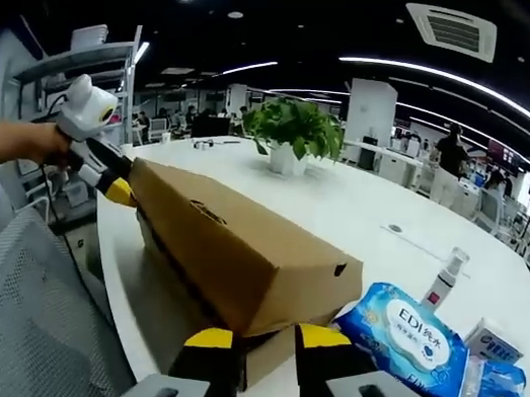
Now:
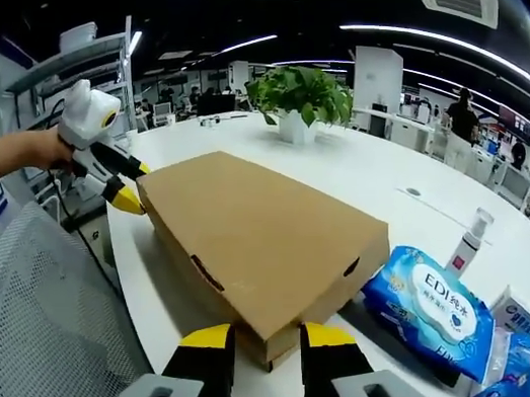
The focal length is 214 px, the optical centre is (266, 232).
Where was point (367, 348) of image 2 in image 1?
hidden
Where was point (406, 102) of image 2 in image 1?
[397, 136]
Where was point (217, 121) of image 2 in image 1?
[210, 144]
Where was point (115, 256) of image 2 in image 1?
[103, 271]
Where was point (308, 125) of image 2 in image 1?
[299, 158]
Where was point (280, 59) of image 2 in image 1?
[278, 86]
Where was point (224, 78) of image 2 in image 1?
[221, 100]
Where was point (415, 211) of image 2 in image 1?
[396, 247]
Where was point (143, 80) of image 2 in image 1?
[143, 92]
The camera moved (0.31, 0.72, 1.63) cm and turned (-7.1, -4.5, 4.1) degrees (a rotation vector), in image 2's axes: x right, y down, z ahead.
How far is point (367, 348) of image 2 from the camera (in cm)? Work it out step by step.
In image 1: hidden, so can't triangulate
Estimated depth ≈ 17.1 cm
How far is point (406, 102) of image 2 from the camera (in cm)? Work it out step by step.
In image 1: (397, 136)
Lens distortion: too large to triangulate
Estimated depth ≈ 392.8 cm
